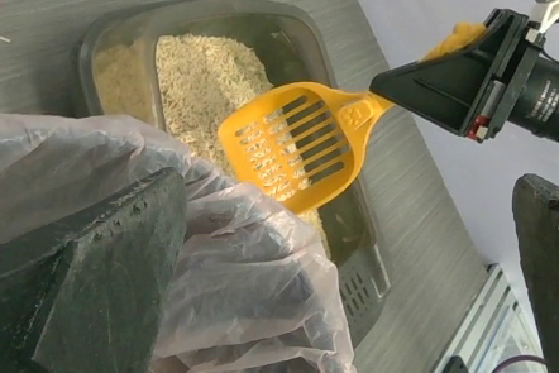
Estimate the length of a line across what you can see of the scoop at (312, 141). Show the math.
Actual size ~ 10.8 cm
Endpoints: (243, 106), (361, 166)
Size in the image = sqrt((361 - 243)**2 + (166 - 106)**2) = 132 px
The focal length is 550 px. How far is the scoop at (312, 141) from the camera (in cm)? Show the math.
Distance = focal length * actual size / size in the image = 550 * 10.8 / 132 = 45.0 cm
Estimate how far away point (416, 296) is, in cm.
71.8
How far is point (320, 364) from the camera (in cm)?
23.0
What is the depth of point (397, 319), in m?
0.674
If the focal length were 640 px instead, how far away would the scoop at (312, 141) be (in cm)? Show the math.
Distance = focal length * actual size / size in the image = 640 * 10.8 / 132 = 52.4 cm
